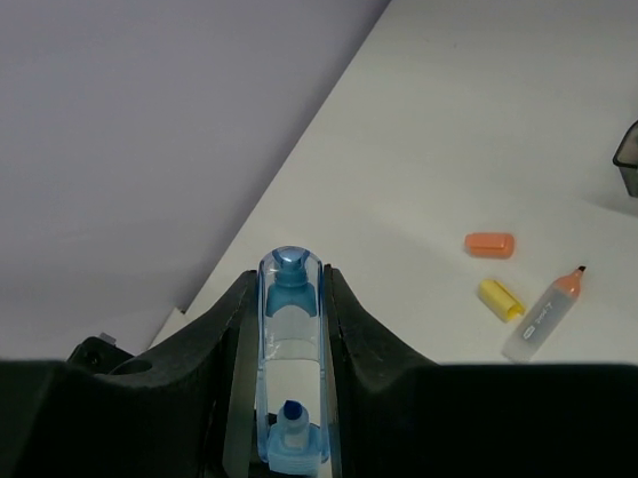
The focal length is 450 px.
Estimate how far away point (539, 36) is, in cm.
53.6
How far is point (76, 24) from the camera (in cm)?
52.3
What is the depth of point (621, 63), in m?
0.459
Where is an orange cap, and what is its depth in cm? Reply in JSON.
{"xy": [493, 246], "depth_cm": 44.5}
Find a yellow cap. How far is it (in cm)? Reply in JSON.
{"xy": [495, 295], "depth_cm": 42.0}
